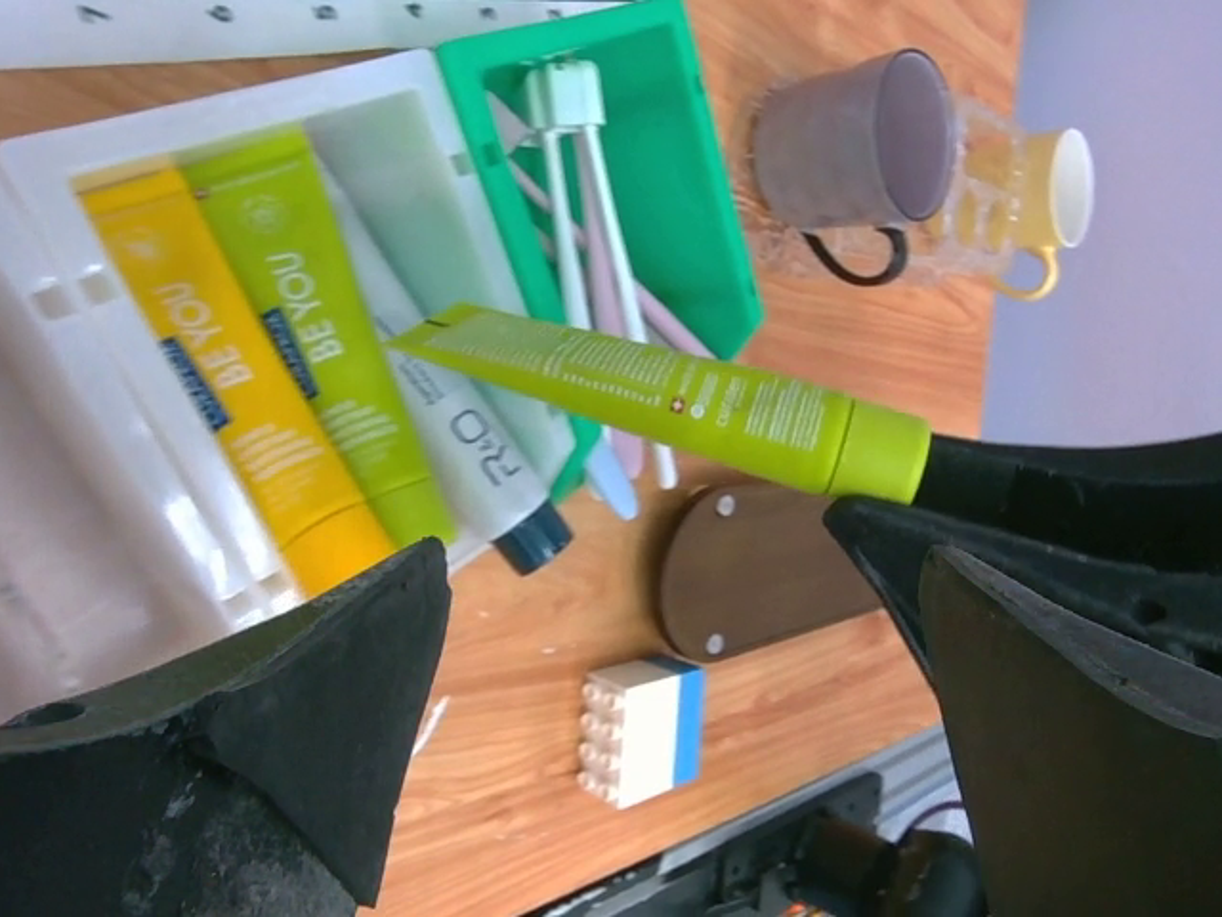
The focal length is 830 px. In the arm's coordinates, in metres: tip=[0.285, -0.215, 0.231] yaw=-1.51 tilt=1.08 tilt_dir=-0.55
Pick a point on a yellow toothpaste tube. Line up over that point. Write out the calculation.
Yellow toothpaste tube: at (779, 428)
Spot straight below the gripper: (340, 494)
Offset right in the image ≈ 0.064 m
Offset up in the image ≈ 0.022 m
Image right, in the arm's axes = (cos(yaw), sin(yaw)) = (cos(-1.51), sin(-1.51)) = (0.061, -0.998)
Image up, in the arm's axes = (-sin(yaw), cos(yaw)) = (0.998, 0.061)
Move = offset right × image right + offset up × image up = 0.064 × (0.061, -0.998) + 0.022 × (0.998, 0.061) = (0.026, -0.063) m
Goal = tip + move = (0.285, -0.215) + (0.026, -0.063) = (0.311, -0.278) m
Length of the move = √(0.026² + (-0.063)²) = 0.068 m
Lined up before the move (within 0.02 m)? 0.068 ≥ 0.02, so no
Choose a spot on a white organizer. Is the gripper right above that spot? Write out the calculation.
White organizer: at (37, 323)
Spot straight below the gripper: (340, 494)
Offset right in the image ≈ -0.070 m
Offset up in the image ≈ 0.045 m
Image right, in the arm's axes = (cos(yaw), sin(yaw)) = (cos(-1.51), sin(-1.51)) = (0.061, -0.998)
Image up, in the arm's axes = (-sin(yaw), cos(yaw)) = (0.998, 0.061)
Move = offset right × image right + offset up × image up = -0.070 × (0.061, -0.998) + 0.045 × (0.998, 0.061) = (0.041, 0.073) m
Goal = tip + move = (0.285, -0.215) + (0.041, 0.073) = (0.326, -0.142) m
Length of the move = √(0.041² + 0.073²) = 0.084 m
Lined up (within 0.02 m)? 0.084 ≥ 0.02, so no
